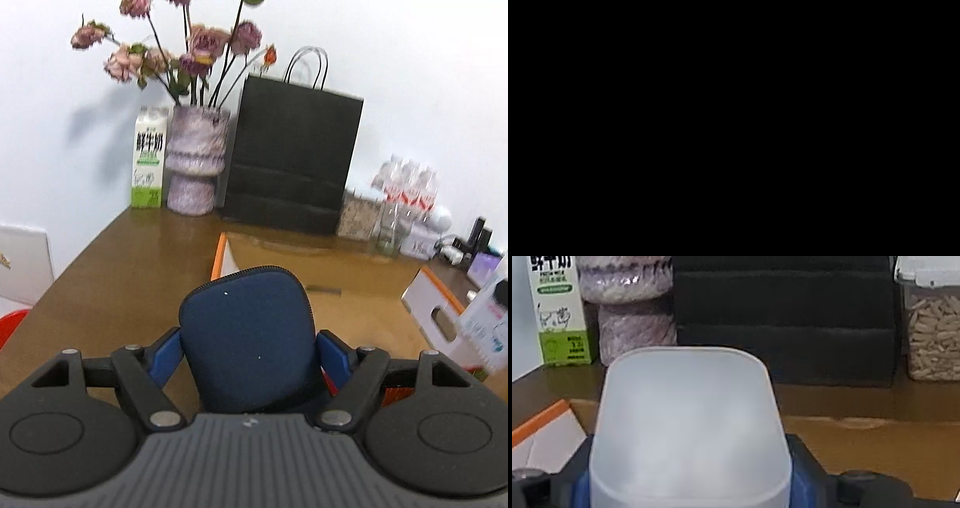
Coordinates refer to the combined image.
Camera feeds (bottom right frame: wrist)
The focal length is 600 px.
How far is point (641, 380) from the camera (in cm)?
12.2
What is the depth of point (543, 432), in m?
0.47
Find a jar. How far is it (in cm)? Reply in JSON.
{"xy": [945, 322], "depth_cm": 59.9}
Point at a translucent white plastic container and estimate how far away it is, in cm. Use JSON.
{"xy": [689, 434], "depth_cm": 11.0}
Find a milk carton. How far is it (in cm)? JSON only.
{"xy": [556, 289], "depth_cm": 80.9}
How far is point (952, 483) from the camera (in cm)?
37.9
